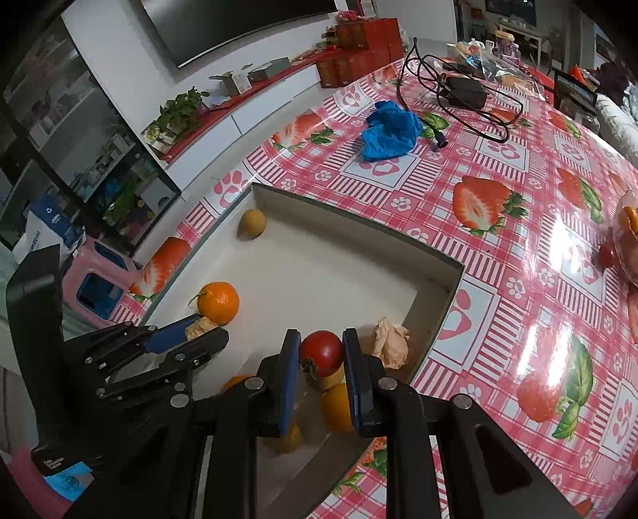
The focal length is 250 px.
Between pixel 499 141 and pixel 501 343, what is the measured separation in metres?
0.264

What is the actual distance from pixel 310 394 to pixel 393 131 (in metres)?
0.293

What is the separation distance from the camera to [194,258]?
0.684 feet

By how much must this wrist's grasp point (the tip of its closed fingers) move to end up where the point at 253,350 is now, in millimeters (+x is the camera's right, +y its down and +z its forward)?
(-54, 24, 51)

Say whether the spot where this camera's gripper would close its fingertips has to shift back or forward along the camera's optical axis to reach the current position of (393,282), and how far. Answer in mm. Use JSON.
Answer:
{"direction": "forward", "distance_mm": 51}

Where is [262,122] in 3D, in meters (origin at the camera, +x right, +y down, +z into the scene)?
(-0.420, -1.068, 1.482)

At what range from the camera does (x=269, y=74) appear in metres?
1.331

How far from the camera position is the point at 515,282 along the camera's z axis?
0.153m

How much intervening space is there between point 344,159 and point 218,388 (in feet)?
0.887

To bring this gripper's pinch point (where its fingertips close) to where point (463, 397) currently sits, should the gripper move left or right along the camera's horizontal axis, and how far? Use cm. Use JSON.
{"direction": "right", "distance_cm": 4.6}

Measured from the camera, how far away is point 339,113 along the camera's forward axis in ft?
1.011

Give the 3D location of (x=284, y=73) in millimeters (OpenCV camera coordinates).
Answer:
(-279, -1486, 1378)

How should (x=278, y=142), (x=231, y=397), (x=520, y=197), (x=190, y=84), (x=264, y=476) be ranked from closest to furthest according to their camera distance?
(x=231, y=397) < (x=264, y=476) < (x=520, y=197) < (x=278, y=142) < (x=190, y=84)

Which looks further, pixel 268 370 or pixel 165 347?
pixel 165 347

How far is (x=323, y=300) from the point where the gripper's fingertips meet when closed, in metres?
0.059

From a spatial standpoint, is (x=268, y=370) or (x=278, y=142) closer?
(x=268, y=370)

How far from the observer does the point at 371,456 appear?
126 millimetres

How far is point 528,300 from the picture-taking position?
14.3 cm

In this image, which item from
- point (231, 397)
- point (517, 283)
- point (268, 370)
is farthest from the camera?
point (517, 283)

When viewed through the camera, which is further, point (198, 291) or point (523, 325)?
point (198, 291)

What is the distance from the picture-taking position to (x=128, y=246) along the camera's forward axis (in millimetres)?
1113

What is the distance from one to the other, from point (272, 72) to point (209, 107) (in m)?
0.540

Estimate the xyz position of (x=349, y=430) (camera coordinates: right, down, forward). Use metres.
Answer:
(0.016, 0.088, 0.117)

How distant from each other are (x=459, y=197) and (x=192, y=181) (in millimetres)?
1493

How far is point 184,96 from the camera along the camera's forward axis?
1.074 metres

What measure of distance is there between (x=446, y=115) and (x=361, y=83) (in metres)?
0.150

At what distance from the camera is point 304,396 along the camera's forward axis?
0.154m
